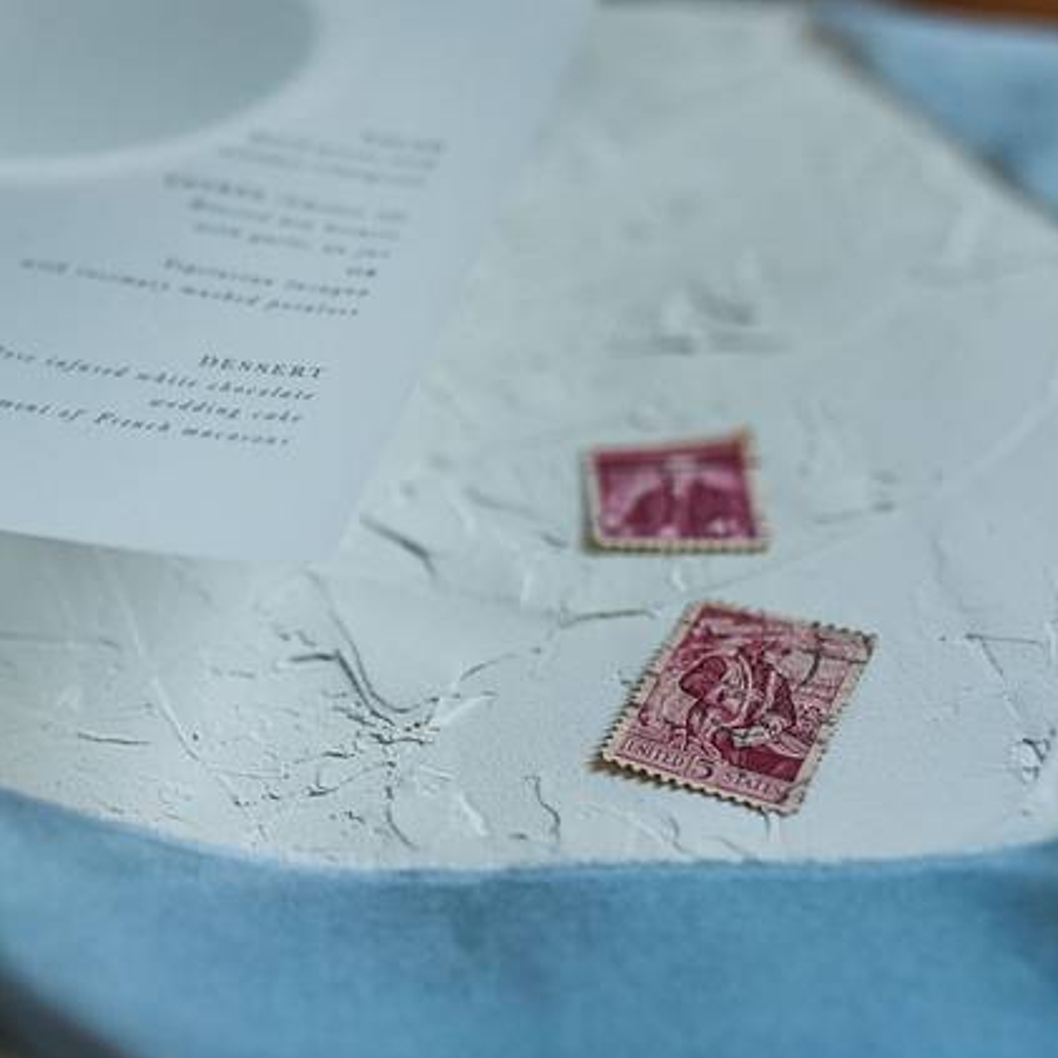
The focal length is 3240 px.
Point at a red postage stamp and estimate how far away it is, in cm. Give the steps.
Position in the image: (740, 704)
Opposite edges: (604, 760), (873, 649)
Size in pixels = sqrt((873 - 604)^2 + (760 - 649)^2) = 291 px
Real size: about 3.5 cm
Distance = focal length * real size / size in pixels = 3240 * 3.5 / 291 = 39.0 cm
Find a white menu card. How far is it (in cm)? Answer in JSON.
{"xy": [147, 214], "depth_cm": 42.5}
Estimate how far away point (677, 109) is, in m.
0.50
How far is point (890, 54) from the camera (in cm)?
50.0
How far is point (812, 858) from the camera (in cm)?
36.9
